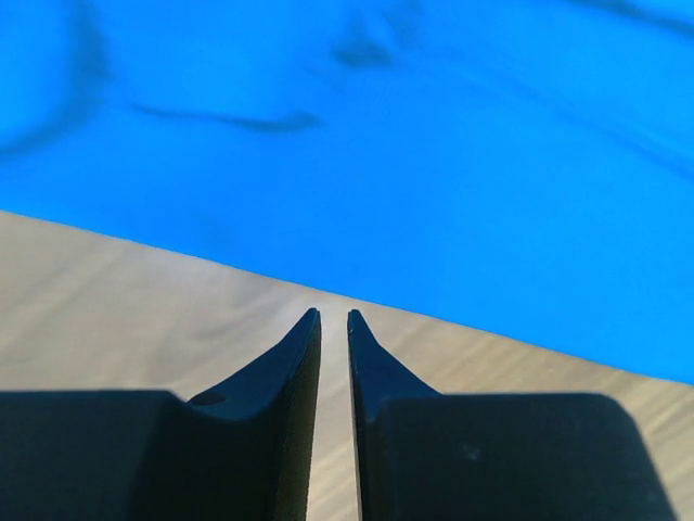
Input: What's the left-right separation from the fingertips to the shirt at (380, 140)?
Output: 0.017 meters right
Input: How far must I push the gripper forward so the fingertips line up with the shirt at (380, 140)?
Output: approximately 0.057 meters
